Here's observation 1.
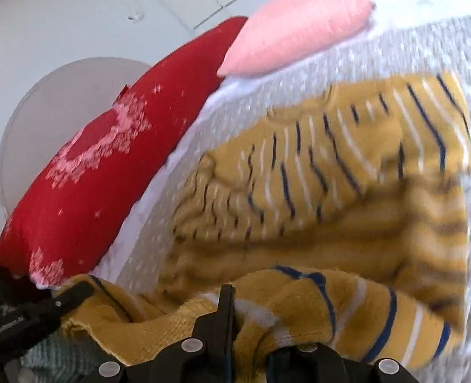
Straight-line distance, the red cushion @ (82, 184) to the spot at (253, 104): 44.8 centimetres.
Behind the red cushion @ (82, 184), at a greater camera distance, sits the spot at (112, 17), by 102.8 centimetres.
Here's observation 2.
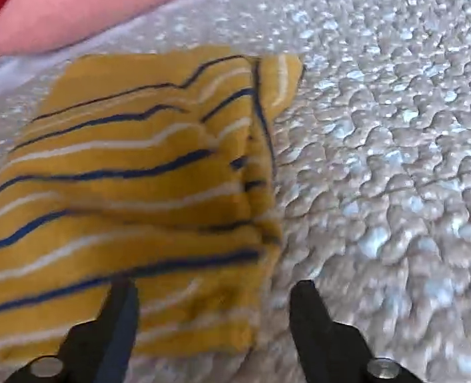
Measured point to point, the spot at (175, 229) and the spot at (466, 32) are 28.0 centimetres apart.
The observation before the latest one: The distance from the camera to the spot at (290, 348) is 7.4 centimetres.
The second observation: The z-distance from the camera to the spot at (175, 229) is 17.6 centimetres.
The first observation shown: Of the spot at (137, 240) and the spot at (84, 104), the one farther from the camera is the spot at (84, 104).
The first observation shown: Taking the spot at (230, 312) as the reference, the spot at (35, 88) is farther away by 109.7 centimetres.
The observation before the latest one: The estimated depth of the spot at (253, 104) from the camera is 58.4 centimetres.
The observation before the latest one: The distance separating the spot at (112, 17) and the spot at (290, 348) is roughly 232.9 centimetres.
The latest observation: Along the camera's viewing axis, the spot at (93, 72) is 33.8 centimetres out.
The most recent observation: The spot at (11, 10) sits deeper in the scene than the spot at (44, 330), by 32.8 centimetres.
